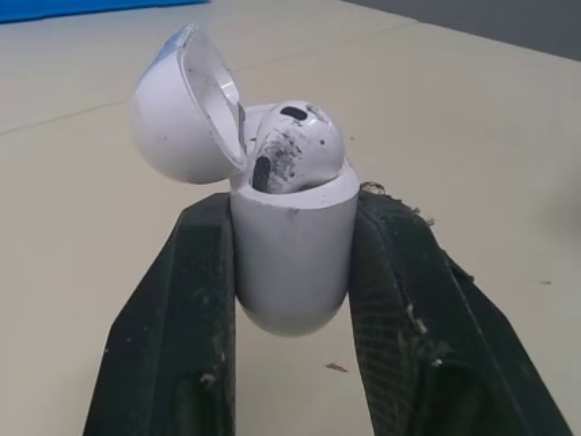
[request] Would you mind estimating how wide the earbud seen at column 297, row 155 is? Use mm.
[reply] About 13 mm across.
